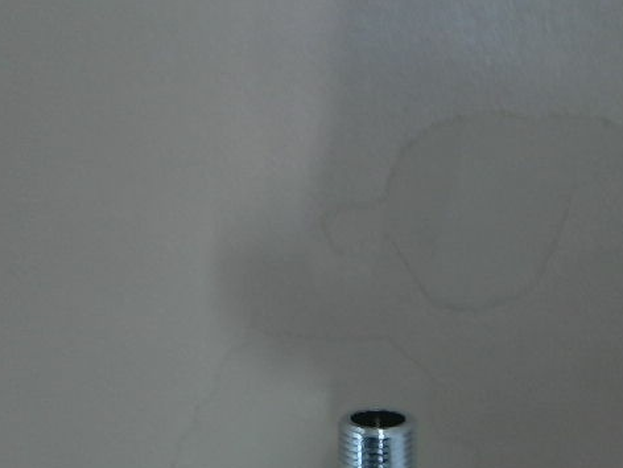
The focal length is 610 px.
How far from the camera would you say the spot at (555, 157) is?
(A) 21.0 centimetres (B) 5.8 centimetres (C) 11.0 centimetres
(A) 21.0 centimetres

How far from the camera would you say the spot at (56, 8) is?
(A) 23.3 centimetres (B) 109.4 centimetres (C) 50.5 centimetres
(A) 23.3 centimetres

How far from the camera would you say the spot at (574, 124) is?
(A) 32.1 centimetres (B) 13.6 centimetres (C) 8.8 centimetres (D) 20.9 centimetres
(D) 20.9 centimetres

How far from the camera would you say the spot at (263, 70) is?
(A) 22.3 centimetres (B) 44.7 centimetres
(A) 22.3 centimetres

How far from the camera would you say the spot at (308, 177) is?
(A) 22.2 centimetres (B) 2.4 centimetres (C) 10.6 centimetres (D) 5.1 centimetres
(A) 22.2 centimetres

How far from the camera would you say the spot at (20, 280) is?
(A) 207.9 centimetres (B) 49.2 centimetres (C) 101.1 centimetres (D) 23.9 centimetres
(D) 23.9 centimetres

